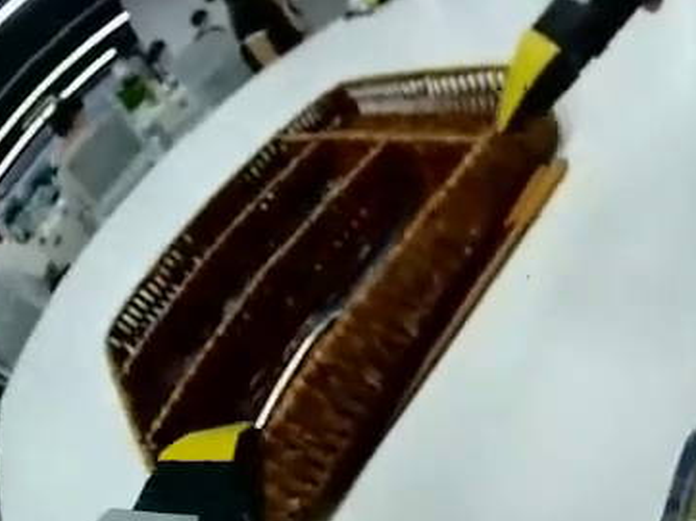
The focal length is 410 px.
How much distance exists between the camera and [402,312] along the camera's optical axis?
19.2cm

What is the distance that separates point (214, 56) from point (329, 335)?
2837 millimetres

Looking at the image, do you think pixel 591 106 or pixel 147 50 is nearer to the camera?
pixel 591 106

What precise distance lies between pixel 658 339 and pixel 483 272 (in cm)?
10.0

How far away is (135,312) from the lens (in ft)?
1.122

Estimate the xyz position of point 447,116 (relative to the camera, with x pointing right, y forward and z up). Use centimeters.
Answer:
(8.4, 34.2, 13.0)

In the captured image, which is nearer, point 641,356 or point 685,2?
point 641,356

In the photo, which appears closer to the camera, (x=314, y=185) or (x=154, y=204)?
(x=314, y=185)

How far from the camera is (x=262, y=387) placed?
0.802 feet

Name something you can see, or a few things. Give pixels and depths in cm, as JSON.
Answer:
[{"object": "white table", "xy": [589, 283], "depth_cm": 17.6}, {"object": "wicker tray", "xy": [397, 331], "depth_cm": 19.1}, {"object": "lone utensil", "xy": [695, 454], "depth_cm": 9.9}]

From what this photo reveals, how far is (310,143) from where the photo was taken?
350 mm

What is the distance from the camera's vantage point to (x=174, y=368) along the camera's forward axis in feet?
0.957

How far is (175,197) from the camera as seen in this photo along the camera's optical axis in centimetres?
63.4

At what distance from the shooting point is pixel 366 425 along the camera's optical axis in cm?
18.9

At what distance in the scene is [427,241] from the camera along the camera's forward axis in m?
0.195

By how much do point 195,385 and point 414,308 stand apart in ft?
0.452

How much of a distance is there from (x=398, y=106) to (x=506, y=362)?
0.289 meters

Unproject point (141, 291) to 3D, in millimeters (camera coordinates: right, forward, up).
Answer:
(-197, 345, -28)
